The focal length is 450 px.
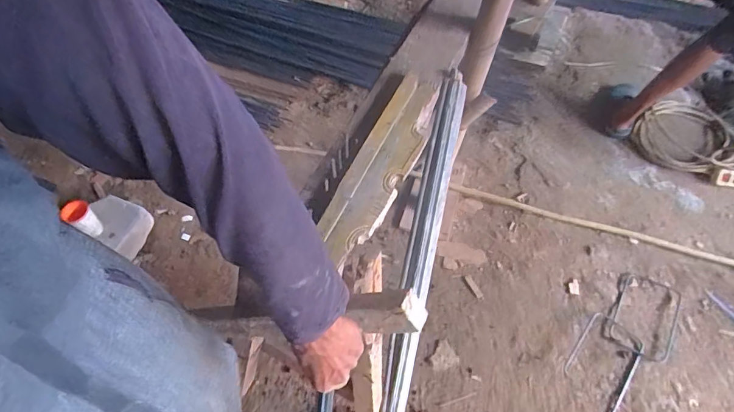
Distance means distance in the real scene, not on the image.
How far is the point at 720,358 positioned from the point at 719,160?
77.1 cm

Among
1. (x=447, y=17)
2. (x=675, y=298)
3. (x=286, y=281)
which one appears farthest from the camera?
(x=675, y=298)

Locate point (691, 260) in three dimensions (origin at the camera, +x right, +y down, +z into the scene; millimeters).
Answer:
(1104, 185, 1528)

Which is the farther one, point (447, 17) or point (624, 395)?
point (624, 395)

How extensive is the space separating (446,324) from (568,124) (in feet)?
3.55

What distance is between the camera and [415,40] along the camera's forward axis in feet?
3.59

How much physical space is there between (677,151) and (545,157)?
0.48 meters

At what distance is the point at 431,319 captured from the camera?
4.729 ft

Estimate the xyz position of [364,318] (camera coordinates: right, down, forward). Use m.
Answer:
(-0.003, 0.157, 0.627)

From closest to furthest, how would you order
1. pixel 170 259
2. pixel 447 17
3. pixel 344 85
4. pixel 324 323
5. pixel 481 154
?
1. pixel 324 323
2. pixel 447 17
3. pixel 170 259
4. pixel 481 154
5. pixel 344 85

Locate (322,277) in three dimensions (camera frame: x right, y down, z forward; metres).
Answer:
(-0.045, 0.071, 0.448)

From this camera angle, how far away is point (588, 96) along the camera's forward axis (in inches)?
79.94

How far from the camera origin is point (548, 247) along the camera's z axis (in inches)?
63.15

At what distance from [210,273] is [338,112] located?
36.10 inches

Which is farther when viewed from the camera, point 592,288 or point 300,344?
point 592,288

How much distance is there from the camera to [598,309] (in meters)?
1.43

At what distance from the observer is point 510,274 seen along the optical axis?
1.55 meters

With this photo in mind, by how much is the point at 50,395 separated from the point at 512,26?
2.34 metres

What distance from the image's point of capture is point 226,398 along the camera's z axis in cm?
72.3

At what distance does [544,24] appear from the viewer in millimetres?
2296

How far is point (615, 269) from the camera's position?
4.987 feet

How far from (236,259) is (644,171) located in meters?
1.85

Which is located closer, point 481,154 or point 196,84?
point 196,84
